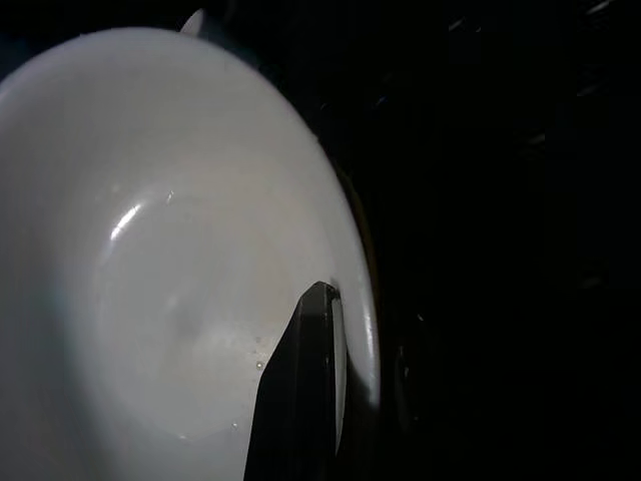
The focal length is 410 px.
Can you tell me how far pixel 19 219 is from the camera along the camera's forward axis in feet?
0.460

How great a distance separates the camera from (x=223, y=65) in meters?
0.091

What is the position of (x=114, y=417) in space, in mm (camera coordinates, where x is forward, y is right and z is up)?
(145, -76, -67)

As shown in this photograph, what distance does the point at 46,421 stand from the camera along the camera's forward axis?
144 mm

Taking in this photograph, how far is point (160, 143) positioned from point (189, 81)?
3.2cm

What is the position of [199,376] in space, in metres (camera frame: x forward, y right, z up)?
(0.132, -0.041, -0.047)

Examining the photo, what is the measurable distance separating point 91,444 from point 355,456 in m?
0.118

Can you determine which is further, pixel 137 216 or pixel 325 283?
pixel 137 216

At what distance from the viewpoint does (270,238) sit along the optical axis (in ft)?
0.392

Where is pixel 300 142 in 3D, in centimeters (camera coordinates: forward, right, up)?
(8.1, -0.5, 1.9)

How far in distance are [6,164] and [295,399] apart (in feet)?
0.421

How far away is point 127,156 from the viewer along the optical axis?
13.5 centimetres

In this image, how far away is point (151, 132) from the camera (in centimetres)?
12.7

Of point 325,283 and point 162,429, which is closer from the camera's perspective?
point 325,283

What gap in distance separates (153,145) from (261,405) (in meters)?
0.095

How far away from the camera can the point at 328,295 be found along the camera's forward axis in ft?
0.292

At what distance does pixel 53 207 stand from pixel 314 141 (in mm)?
115

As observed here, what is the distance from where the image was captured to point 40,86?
0.387 feet

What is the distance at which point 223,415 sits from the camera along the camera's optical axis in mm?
126

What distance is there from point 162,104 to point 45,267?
0.081 metres
